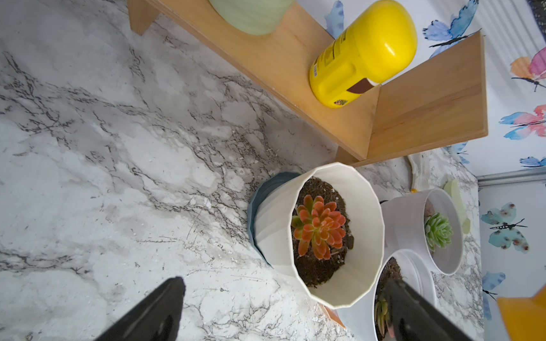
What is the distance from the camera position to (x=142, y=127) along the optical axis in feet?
0.861

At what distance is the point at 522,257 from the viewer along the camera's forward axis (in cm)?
61.1

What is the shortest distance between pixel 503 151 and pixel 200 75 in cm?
87.2

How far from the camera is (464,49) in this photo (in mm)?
268

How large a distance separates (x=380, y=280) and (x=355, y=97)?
239mm

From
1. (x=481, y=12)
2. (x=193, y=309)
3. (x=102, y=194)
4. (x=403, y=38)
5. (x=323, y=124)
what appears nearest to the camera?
(x=403, y=38)

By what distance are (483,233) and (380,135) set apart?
72.8 centimetres

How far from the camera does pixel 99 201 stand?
0.234 meters

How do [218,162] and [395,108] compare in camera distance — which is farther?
[395,108]

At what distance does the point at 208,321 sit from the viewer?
0.264 m

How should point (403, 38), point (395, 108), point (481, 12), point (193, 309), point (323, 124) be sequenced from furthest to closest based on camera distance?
point (481, 12) > point (395, 108) > point (323, 124) > point (193, 309) > point (403, 38)

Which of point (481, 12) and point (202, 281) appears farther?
point (481, 12)

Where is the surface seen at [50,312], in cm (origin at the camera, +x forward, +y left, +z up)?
(20.6, 20.1, -12.0)

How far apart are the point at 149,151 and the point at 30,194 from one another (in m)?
0.103

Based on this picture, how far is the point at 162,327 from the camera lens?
0.288ft

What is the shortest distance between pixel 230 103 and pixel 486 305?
3.033 ft

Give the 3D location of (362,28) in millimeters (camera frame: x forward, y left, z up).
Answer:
(214, -92, 137)

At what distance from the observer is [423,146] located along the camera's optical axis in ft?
0.861

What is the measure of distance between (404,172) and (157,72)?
541 millimetres

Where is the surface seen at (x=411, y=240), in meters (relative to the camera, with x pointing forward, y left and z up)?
(0.321, -0.215, -0.102)

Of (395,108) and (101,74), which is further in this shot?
(395,108)

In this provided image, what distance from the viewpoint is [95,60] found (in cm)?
25.1

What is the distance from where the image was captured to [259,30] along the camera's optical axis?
253mm
